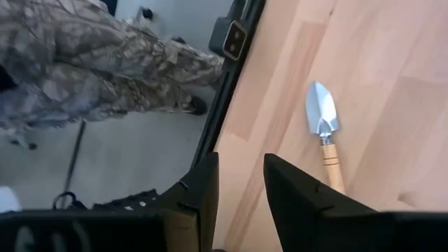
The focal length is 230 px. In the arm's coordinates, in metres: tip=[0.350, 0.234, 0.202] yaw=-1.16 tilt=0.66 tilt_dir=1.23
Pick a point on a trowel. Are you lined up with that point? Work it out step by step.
Trowel: at (323, 133)
Where the gripper would land if lowered vertically: (311, 150)
Error right in the picture ≈ 0.015 m
Error up in the picture ≈ 0.022 m
Picture right, in the arm's axes = (cos(yaw), sin(yaw)) = (cos(-1.16), sin(-1.16)) = (0.399, -0.917)
Picture up, in the arm's axes = (-sin(yaw), cos(yaw)) = (0.917, 0.399)
Move = error right × picture right + error up × picture up = 0.015 × (0.399, -0.917) + 0.022 × (0.917, 0.399) = (0.026, -0.005) m
New position = tip + move = (0.350, 0.234) + (0.026, -0.005) = (0.376, 0.229) m
Distance to move = √(0.026² + (-0.005)²) = 0.026 m
Lined up (within 0.02 m)? 0.026 ≥ 0.02, so no
